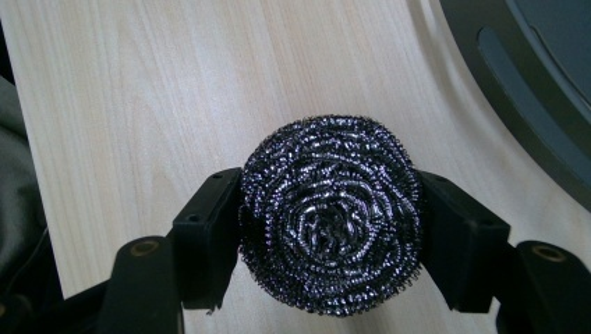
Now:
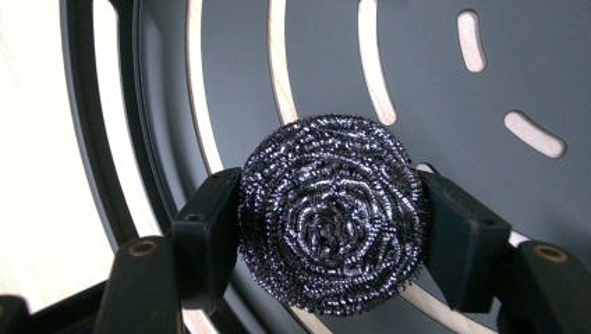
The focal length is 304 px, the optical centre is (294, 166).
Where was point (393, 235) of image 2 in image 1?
moved
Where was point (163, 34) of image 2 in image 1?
out of view
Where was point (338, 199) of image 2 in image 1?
moved
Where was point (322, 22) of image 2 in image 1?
out of view
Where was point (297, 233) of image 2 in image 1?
moved
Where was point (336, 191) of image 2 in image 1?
moved
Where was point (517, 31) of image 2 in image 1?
out of view
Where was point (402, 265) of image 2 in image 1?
on the gripper
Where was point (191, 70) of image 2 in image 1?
out of view
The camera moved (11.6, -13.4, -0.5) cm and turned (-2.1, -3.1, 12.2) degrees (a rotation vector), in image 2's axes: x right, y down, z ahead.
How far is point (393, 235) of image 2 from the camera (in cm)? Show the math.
In image 1: it moved, so can't triangulate
Depth ≈ 6.8 cm
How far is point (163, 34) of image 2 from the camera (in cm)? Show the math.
In image 1: out of view, so can't triangulate
Depth ≈ 14.5 cm
